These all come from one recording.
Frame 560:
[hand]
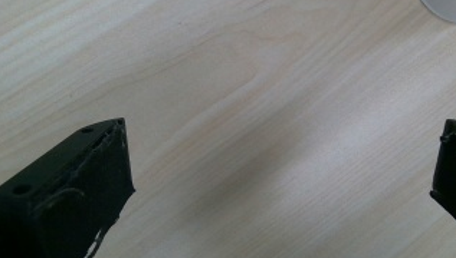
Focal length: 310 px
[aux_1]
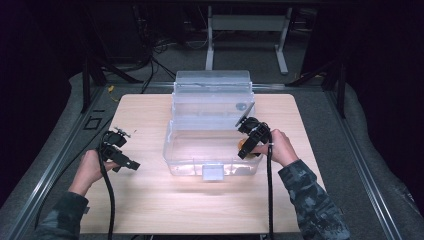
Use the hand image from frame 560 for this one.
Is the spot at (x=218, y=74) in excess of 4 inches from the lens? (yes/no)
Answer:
Yes.
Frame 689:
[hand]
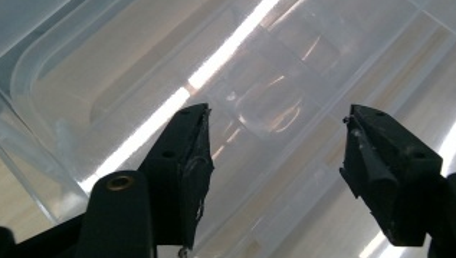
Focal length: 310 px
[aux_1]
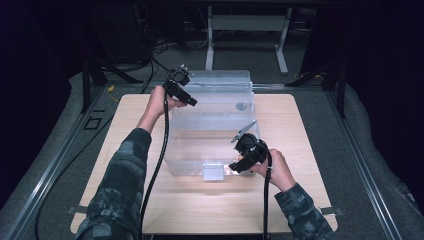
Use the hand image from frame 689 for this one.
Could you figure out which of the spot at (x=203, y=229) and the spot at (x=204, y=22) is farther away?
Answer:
Looking at the spot at (x=203, y=229) and the spot at (x=204, y=22), the one further back is the spot at (x=204, y=22).
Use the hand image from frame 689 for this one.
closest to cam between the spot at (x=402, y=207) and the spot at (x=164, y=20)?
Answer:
Out of the spot at (x=402, y=207) and the spot at (x=164, y=20), closest to the camera is the spot at (x=402, y=207).
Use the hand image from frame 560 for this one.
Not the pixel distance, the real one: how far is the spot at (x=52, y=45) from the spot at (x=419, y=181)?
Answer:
The vector from the spot at (x=52, y=45) to the spot at (x=419, y=181) has a length of 8.1 inches.
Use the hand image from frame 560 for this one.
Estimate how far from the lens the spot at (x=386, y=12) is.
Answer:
The spot at (x=386, y=12) is at a depth of 6.4 inches.
